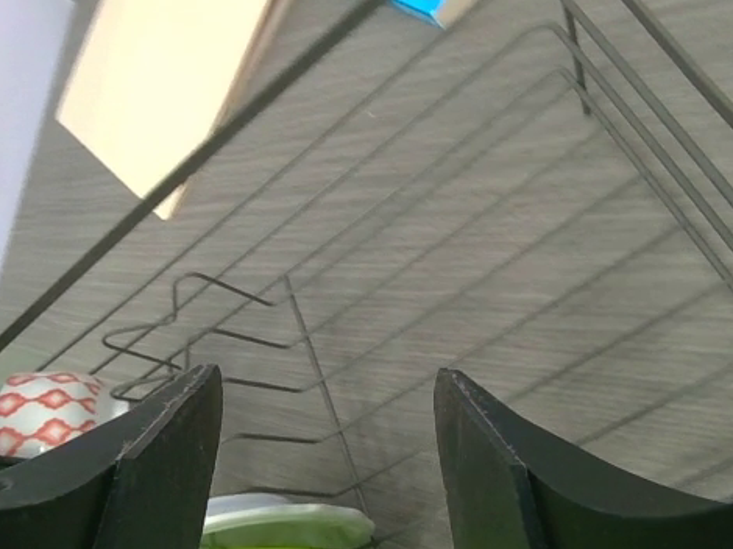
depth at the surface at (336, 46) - 44.7 cm.
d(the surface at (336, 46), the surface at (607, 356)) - 29.1 cm.
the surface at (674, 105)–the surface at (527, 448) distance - 26.2 cm.
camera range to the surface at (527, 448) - 9.3 cm.
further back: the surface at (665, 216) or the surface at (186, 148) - The surface at (186, 148).
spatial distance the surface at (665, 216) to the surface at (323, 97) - 25.1 cm.
